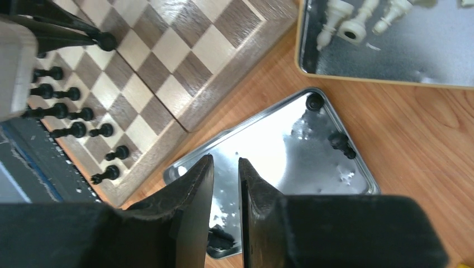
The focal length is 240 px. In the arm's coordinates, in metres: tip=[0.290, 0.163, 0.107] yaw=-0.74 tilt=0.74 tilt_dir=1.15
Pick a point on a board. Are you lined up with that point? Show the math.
Board: pixel (153, 85)
Going straight down, the gripper lands at: (255, 134)
Error right in the picture: about -0.097 m
Error up in the picture: about 0.050 m
Picture right, in the arm's axes = (cos(yaw), sin(yaw)) = (cos(-0.74), sin(-0.74)) = (0.738, -0.674)
Picture up, in the arm's axes = (-sin(yaw), cos(yaw)) = (0.674, 0.738)
Move = error right * picture right + error up * picture up = -0.097 * (0.738, -0.674) + 0.050 * (0.674, 0.738) = (-0.038, 0.102) m
Target = tip + move = (0.290, 0.163) + (-0.038, 0.102) = (0.252, 0.265) m
Length of the move = sqrt((-0.038)^2 + 0.102^2) = 0.109 m
Lined up (within 0.02 m)? 0.109 >= 0.02, so no
